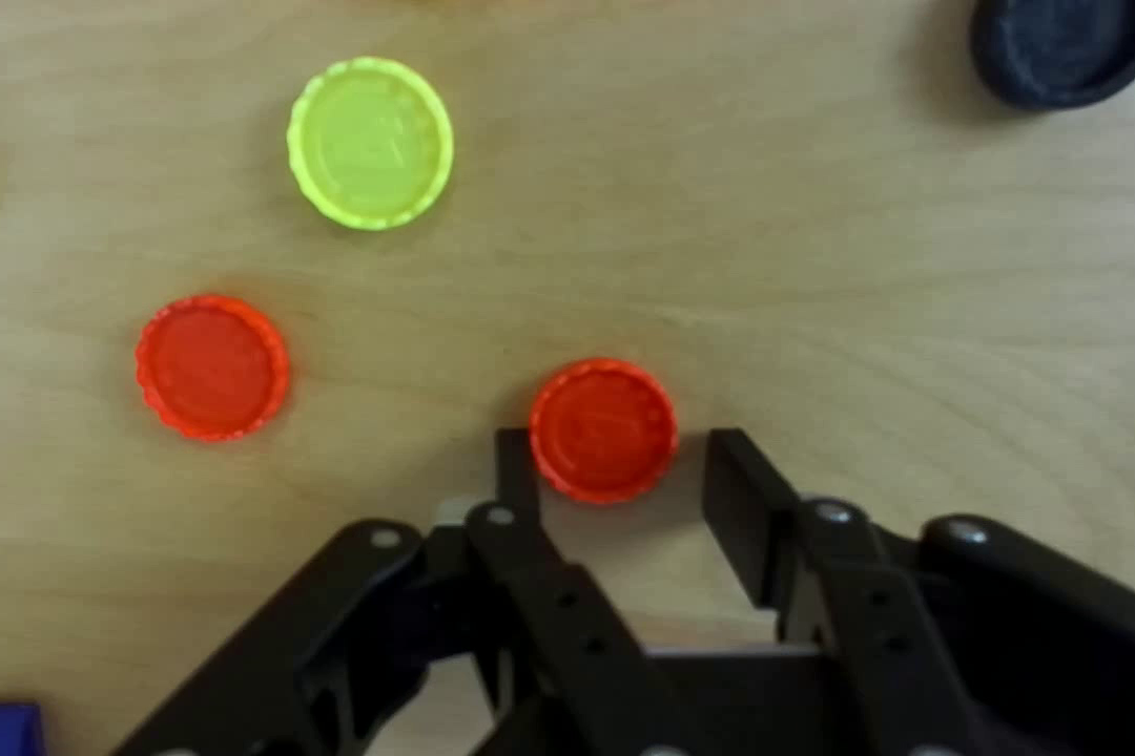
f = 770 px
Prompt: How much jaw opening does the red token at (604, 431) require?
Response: 0.032 meters

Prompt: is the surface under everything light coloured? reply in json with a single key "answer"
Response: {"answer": "yes"}

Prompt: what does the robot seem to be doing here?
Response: picking up a small round cap

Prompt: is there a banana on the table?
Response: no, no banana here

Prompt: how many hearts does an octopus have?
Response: an octopus has three hearts.

